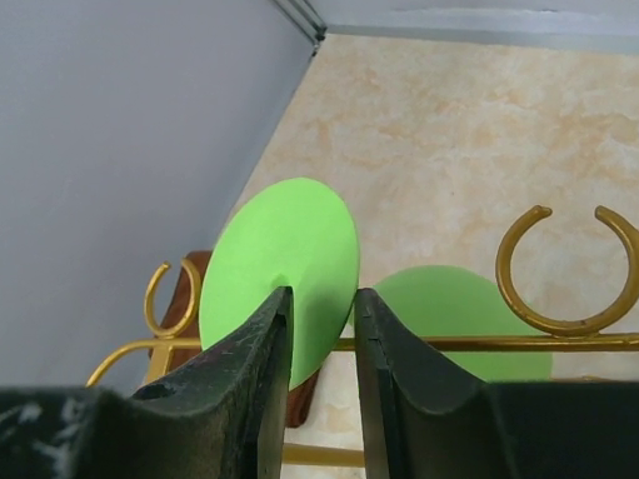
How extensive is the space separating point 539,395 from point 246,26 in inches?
30.91

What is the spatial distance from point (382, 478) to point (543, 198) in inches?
17.49

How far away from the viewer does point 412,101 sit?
0.605 metres

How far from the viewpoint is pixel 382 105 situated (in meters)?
0.634

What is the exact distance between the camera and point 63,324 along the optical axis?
692 mm

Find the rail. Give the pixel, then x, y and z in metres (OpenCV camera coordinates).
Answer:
(538, 339), at (0.055, 0.025, 0.122)

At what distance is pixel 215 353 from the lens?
9.4cm

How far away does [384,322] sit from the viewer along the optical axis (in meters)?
0.110

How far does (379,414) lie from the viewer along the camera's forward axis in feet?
0.268

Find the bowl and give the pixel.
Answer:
(463, 307)

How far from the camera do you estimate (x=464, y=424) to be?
4.3 cm

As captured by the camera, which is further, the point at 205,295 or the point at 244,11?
the point at 244,11

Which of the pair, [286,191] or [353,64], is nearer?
[286,191]

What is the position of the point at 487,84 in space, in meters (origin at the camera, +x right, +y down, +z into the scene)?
(0.192, -0.177, 0.548)

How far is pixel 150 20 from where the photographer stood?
64.0 cm

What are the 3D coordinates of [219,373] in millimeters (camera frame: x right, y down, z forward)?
(-17, 23, 84)

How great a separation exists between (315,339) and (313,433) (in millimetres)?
418

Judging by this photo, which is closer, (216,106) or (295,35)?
(216,106)

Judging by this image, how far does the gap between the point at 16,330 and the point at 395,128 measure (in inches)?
21.96
